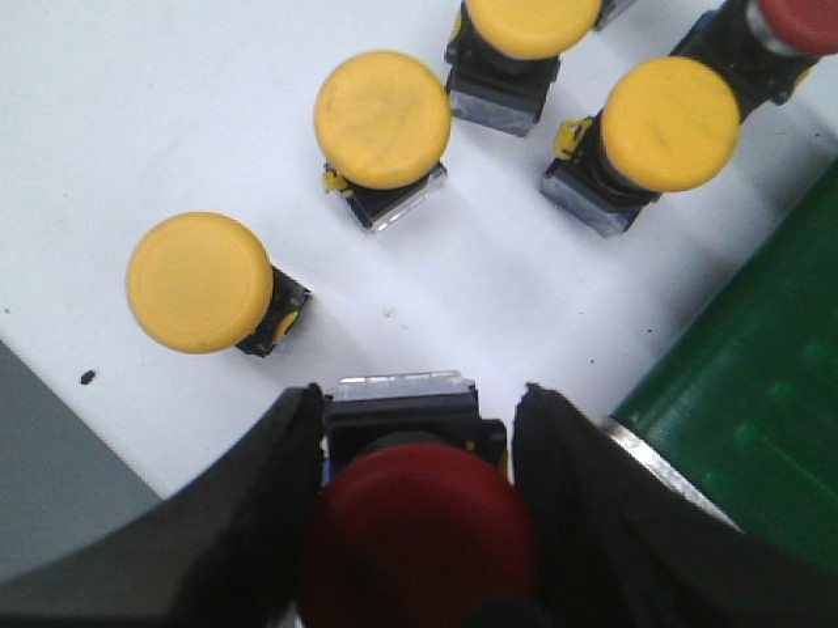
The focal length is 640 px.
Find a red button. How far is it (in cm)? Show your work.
Pixel: (415, 538)
Opposite edges: (309, 535), (530, 535)
Span in pixels = 530 - 309 = 221 px
Actual span ≈ 3.6 cm
Depth = focal length × actual span / span in pixels = 640 × 3.6 / 221 = 10.4 cm
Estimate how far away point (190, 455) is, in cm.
24.0
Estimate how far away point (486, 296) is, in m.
0.250
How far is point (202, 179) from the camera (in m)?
0.250
